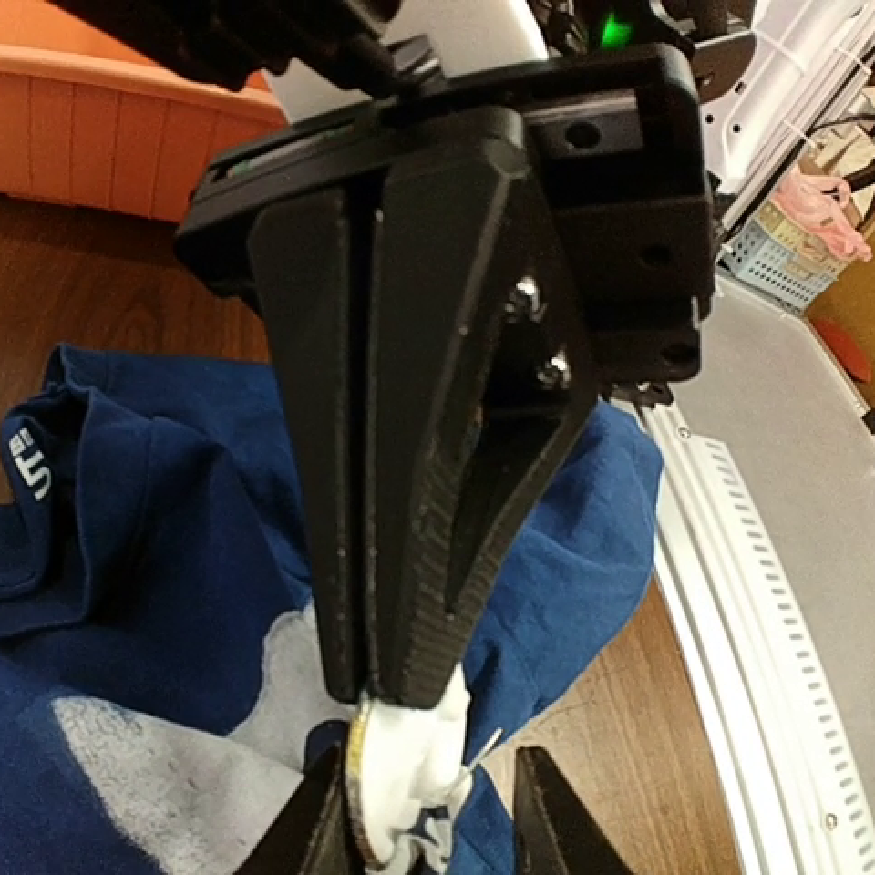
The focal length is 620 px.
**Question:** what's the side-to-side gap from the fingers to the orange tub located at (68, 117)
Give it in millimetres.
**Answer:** 187 mm to the left

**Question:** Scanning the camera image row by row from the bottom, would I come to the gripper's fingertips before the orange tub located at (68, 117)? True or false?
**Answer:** True

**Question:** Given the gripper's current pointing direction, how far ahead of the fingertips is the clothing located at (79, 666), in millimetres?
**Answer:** 44 mm

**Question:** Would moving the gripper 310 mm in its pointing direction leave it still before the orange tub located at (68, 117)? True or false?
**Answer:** False

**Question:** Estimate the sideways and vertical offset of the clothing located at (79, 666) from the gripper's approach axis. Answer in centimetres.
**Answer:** 9.9 cm to the left, 2.7 cm down

